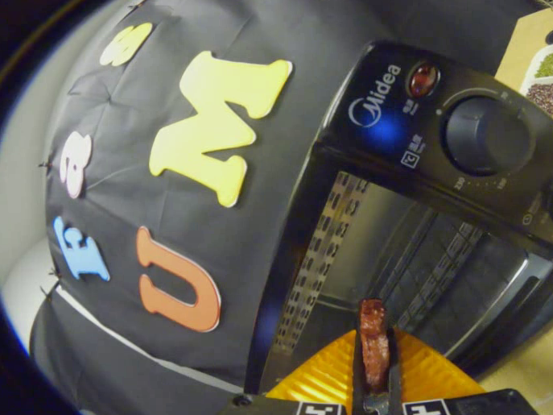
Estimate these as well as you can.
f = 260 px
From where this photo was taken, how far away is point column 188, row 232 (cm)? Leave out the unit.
62.0

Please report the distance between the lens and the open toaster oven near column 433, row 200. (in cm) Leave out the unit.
9.2

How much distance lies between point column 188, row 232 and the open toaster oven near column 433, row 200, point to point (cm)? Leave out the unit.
60.6

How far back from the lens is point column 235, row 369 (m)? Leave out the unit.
0.689

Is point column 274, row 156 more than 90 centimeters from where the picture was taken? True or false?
False.

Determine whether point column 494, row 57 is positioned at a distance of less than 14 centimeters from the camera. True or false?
False.

